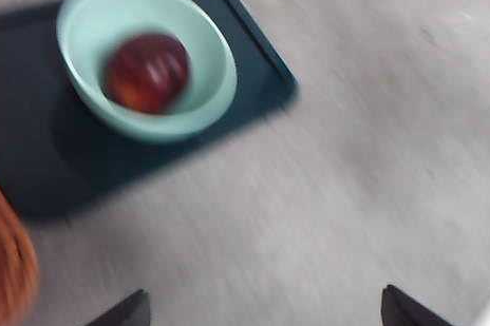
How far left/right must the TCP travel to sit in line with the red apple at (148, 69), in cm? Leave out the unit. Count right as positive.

-8.5

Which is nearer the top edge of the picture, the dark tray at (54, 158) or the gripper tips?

the dark tray at (54, 158)

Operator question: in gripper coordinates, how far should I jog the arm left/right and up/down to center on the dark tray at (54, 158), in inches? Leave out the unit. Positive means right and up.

[-5.9, -1.1]

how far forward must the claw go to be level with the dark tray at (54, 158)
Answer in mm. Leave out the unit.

218

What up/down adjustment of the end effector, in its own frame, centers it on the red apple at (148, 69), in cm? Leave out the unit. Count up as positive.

3.0

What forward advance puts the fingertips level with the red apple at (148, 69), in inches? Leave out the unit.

9.5

